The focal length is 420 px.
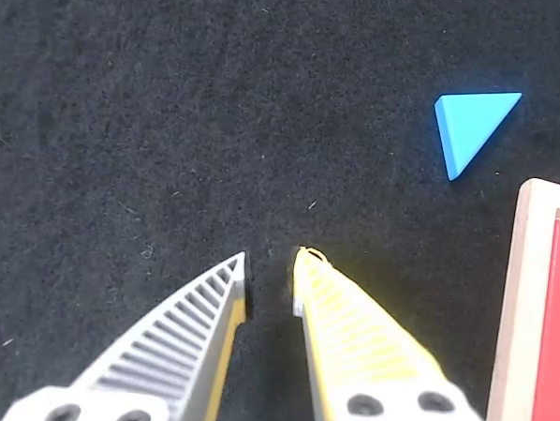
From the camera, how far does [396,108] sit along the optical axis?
0.176 metres

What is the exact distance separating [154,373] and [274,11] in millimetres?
158

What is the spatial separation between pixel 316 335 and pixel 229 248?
0.065m

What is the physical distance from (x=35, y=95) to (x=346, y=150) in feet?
0.419

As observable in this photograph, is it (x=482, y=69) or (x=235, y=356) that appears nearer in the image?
(x=235, y=356)

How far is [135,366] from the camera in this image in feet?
0.282

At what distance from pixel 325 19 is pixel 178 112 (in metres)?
0.077

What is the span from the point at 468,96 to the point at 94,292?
0.159m

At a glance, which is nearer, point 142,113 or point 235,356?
point 235,356

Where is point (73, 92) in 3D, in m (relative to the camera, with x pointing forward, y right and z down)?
(0.171, -0.084, -0.048)

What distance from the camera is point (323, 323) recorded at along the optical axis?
103 millimetres

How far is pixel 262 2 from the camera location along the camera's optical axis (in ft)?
0.614

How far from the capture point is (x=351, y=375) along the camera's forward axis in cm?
8.7

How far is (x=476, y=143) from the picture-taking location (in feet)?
0.534

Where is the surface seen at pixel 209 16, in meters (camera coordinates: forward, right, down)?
(0.184, -0.031, -0.085)

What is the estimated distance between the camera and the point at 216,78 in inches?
6.93

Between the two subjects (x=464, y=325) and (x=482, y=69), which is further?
(x=482, y=69)

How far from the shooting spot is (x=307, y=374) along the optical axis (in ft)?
0.485

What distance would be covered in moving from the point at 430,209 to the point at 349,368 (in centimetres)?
9.3

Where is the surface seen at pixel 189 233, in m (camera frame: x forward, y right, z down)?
(0.158, -0.034, 0.008)

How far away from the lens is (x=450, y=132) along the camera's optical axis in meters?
0.164
